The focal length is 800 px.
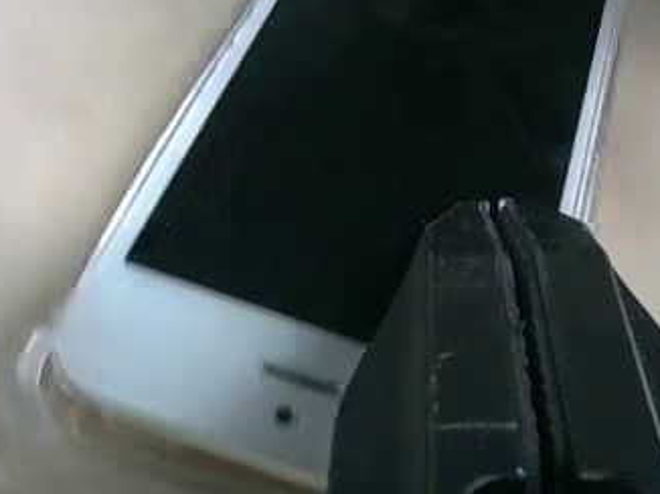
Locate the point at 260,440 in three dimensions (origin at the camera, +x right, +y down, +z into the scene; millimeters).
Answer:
(-8, 22, 93)

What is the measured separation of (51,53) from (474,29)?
0.069m

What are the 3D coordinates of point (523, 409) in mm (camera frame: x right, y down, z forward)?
(15, 12, 60)

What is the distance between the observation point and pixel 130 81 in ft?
0.424

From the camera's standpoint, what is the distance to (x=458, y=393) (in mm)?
61

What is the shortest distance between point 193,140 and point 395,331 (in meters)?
0.057

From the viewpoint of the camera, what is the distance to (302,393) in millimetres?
96

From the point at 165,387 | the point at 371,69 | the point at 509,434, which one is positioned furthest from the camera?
the point at 371,69

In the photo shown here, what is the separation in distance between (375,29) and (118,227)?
0.051 meters

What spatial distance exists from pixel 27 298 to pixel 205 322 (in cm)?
2.6

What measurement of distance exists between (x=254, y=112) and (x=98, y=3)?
0.133ft

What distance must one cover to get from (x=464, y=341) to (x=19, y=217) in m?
0.075

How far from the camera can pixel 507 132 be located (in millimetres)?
118

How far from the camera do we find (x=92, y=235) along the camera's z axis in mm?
114

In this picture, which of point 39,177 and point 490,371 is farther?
point 39,177

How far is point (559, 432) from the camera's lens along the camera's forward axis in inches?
2.29

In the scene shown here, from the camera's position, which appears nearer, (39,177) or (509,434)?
(509,434)

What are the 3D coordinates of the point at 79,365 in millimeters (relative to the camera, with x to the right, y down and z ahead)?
(-29, 14, 98)

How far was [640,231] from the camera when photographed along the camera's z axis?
0.120 meters

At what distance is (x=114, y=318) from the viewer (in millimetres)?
101

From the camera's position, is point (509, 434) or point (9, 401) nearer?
point (509, 434)

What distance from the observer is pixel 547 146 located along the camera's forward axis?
0.387 feet

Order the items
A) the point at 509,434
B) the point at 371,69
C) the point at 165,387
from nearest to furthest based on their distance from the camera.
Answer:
1. the point at 509,434
2. the point at 165,387
3. the point at 371,69
